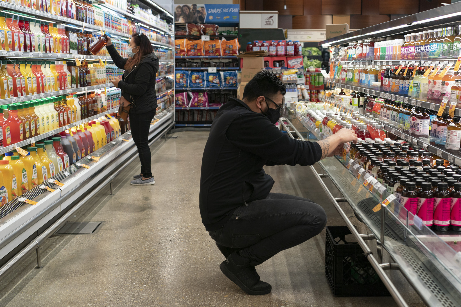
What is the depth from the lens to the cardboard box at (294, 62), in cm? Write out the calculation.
Edges: (287, 62), (303, 62)
Real size across the line of sight ~ 28.0 cm
Apparent size = 303 - 287 = 16 px
Focal length ~ 410 px
Depth = focal length * real size / apparent size = 410 * 28.0 / 16 = 717.5 cm
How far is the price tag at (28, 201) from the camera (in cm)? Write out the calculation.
Edges: (16, 198), (37, 203)
Real size across the line of sight ~ 14.9 cm
Apparent size = sqrt((37 - 16)**2 + (203 - 198)**2) = 22 px
Depth = focal length * real size / apparent size = 410 * 14.9 / 22 = 277.7 cm
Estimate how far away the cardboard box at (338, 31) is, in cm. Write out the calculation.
Edges: (325, 32), (348, 30)
Real size across the line of sight ~ 38.7 cm
Apparent size = sqrt((348 - 325)**2 + (32 - 30)**2) = 23 px
Depth = focal length * real size / apparent size = 410 * 38.7 / 23 = 689.9 cm
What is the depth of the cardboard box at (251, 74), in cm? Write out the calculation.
Edges: (241, 68), (261, 69)
Real size across the line of sight ~ 35.5 cm
Apparent size = sqrt((261 - 241)**2 + (69 - 68)**2) = 20 px
Depth = focal length * real size / apparent size = 410 * 35.5 / 20 = 727.8 cm
